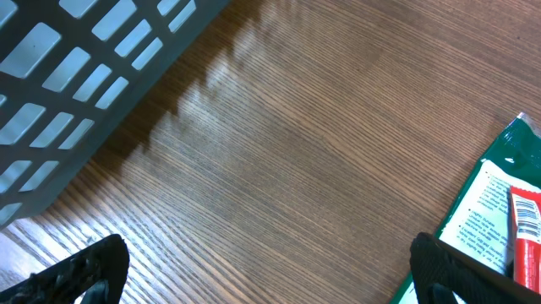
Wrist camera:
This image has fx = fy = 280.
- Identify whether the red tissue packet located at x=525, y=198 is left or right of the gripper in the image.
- right
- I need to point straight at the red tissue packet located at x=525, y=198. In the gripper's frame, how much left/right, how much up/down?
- 19.3 cm right, 5.0 cm down
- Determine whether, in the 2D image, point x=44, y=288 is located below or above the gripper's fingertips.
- below
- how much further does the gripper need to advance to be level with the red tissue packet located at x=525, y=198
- 10.0 cm
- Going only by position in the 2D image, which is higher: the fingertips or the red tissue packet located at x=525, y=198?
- the red tissue packet located at x=525, y=198
